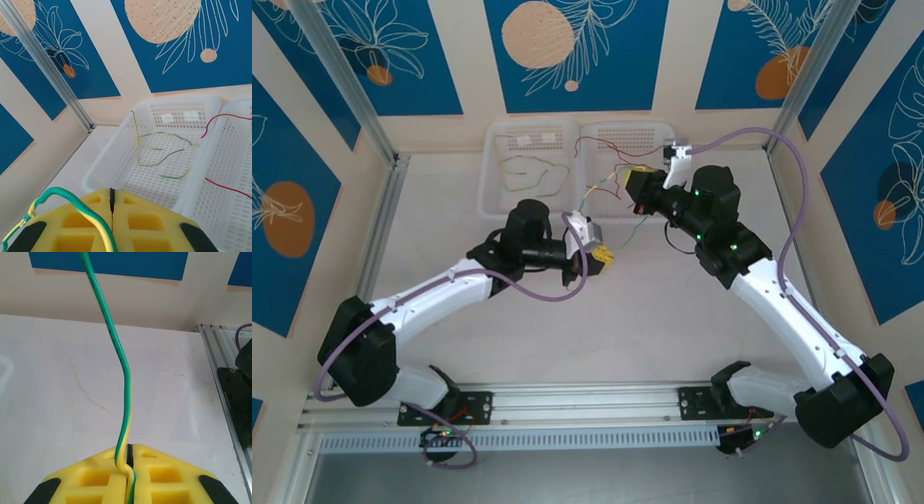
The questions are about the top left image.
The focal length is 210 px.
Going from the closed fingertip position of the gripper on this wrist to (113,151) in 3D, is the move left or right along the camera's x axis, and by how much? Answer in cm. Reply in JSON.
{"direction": "left", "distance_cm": 3.1}

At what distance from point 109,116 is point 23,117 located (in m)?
0.33

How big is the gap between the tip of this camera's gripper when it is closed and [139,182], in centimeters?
48.6

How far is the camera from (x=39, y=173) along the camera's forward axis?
2.597ft

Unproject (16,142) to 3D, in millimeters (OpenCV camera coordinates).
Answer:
(-397, 60, 721)

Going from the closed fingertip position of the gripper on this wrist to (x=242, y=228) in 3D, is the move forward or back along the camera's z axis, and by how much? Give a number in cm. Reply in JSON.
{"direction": "forward", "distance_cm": 29.2}

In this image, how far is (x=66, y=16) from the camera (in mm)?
599

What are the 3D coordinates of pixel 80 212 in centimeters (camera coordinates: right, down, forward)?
(-1.6, 3.0, 7.0)

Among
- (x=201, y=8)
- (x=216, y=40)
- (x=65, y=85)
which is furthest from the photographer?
(x=65, y=85)

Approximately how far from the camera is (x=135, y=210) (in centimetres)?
7.2

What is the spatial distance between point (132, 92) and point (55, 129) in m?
0.37

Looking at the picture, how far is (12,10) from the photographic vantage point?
66.7 cm

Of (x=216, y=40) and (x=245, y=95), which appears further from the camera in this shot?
(x=245, y=95)

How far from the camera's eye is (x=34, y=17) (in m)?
0.66

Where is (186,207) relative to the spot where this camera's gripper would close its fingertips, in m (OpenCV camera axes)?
(0.107, 0.104, 0.260)

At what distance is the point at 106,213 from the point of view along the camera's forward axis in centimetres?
7.0

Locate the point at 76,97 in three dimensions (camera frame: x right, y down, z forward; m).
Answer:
(-0.216, -0.124, 0.881)

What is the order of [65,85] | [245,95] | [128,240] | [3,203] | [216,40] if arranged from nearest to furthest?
[128,240] → [216,40] → [245,95] → [3,203] → [65,85]

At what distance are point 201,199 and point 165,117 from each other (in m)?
0.32

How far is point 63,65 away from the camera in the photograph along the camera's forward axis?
77.3 centimetres

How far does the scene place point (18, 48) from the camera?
0.71 m

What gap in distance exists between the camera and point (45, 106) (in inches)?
31.87

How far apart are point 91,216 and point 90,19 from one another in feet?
1.98

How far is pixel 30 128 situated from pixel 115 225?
0.79m

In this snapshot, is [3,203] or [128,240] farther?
[3,203]

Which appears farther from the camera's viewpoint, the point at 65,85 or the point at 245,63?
the point at 65,85
